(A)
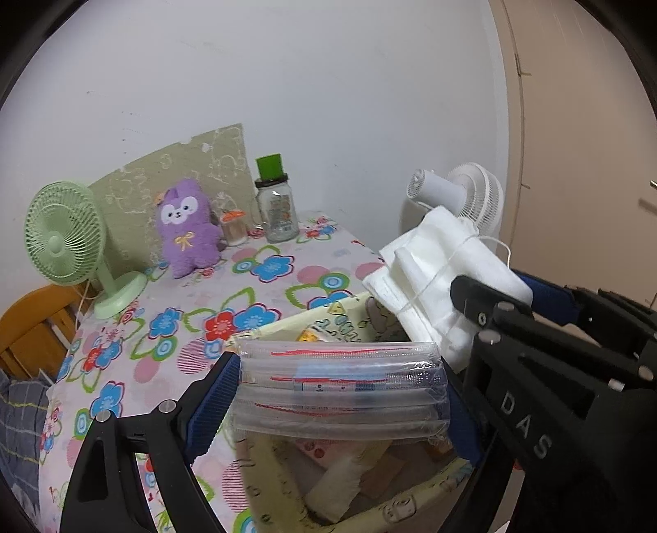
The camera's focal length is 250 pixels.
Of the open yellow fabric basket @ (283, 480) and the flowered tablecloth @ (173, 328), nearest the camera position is the open yellow fabric basket.
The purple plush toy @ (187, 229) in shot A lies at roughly 0.457 meters from the camera.
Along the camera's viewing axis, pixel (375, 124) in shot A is 0.606 meters out.
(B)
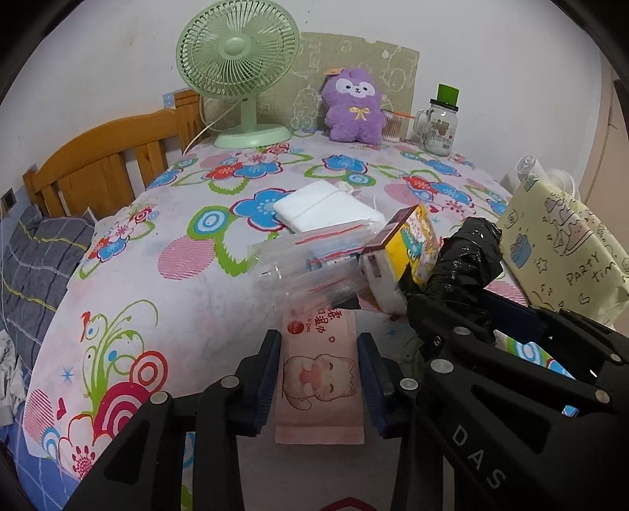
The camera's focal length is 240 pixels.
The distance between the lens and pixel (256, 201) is 0.258 meters.
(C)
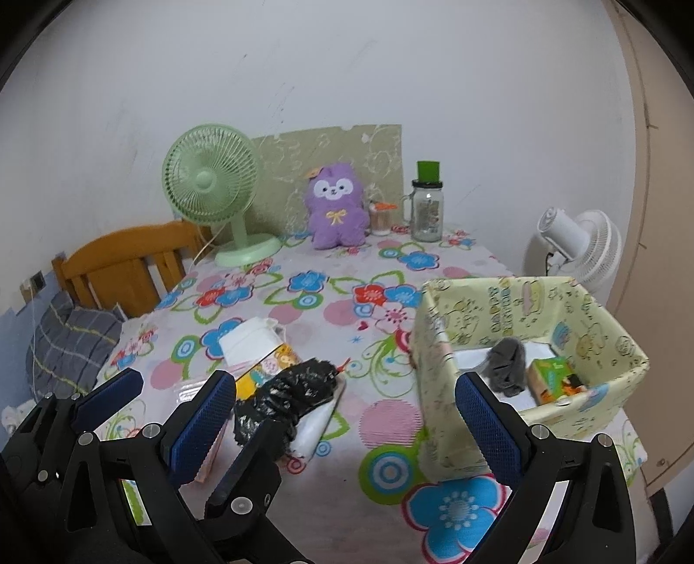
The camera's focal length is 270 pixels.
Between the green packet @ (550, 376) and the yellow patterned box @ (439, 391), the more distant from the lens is the green packet.
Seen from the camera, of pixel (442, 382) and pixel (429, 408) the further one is pixel (429, 408).
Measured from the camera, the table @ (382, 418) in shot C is 0.228 meters away.
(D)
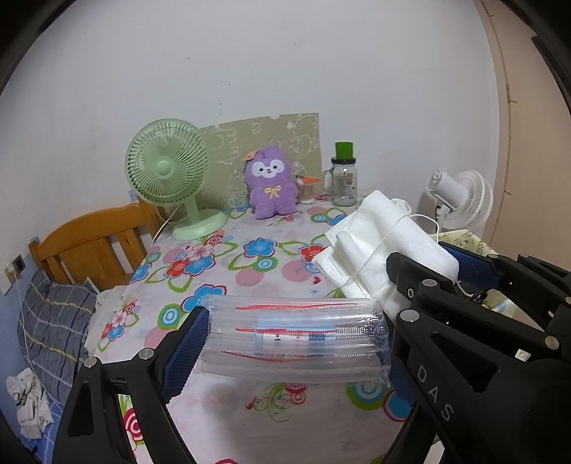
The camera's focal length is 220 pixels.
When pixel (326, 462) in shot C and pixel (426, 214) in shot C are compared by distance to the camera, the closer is pixel (326, 462) in shot C.
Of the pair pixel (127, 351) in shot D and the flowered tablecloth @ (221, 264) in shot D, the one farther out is the flowered tablecloth @ (221, 264) in shot D.
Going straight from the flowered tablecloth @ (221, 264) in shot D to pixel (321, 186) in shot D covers 0.457 meters.
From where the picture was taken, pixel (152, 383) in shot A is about 0.258 meters away.
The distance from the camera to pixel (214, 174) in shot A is 0.527 meters.
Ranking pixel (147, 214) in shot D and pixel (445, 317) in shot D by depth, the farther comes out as pixel (147, 214) in shot D.
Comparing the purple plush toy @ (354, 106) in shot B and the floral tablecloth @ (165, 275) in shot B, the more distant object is the purple plush toy.
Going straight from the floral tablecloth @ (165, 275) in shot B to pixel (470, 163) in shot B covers 0.696 meters.
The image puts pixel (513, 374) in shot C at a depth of 0.205 meters.
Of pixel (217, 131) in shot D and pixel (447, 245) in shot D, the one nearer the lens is pixel (447, 245) in shot D.
